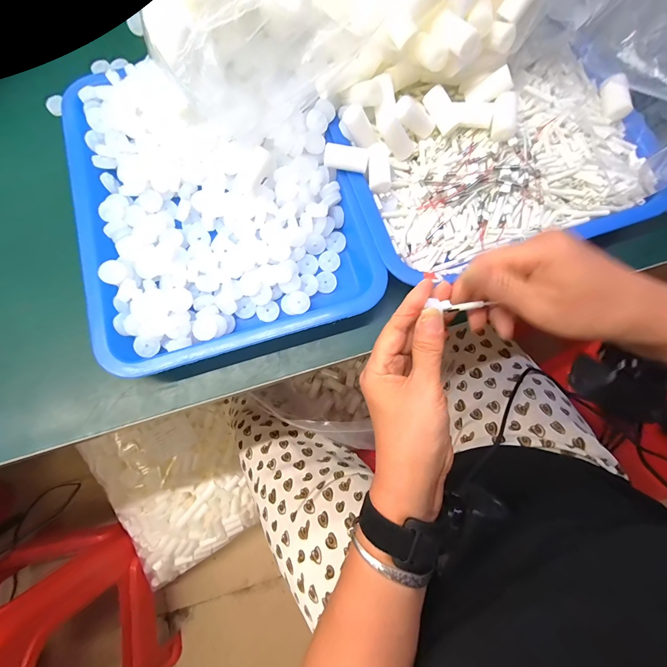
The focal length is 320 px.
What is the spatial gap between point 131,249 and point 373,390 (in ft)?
0.86

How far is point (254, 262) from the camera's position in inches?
12.12

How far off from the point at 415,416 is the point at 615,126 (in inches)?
14.54

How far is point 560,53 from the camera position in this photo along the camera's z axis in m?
0.34

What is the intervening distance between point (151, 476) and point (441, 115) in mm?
914

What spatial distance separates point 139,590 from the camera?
81.3cm

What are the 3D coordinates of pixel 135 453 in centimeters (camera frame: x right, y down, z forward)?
(-47.4, 28.8, 77.6)

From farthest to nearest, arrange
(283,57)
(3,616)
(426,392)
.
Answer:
(3,616), (283,57), (426,392)

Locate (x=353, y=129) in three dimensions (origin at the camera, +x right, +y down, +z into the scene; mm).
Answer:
(18, -189, 300)

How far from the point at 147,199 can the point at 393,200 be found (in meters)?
0.25

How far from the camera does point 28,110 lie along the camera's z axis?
44.9 cm

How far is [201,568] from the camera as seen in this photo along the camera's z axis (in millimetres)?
973

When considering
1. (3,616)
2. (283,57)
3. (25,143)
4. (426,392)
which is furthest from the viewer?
(3,616)

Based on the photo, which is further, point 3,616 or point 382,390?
point 3,616

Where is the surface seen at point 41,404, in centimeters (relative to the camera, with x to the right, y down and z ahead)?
(-32.9, 8.0, 36.5)

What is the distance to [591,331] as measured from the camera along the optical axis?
0.681 ft

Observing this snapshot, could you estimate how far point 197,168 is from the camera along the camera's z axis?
32.6 cm

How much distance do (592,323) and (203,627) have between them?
1.24 m

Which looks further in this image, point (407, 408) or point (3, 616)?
point (3, 616)

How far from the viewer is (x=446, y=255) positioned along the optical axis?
326mm

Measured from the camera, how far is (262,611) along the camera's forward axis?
0.94 m

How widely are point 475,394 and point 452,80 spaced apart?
1.285 ft

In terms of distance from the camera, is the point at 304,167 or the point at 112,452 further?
the point at 112,452
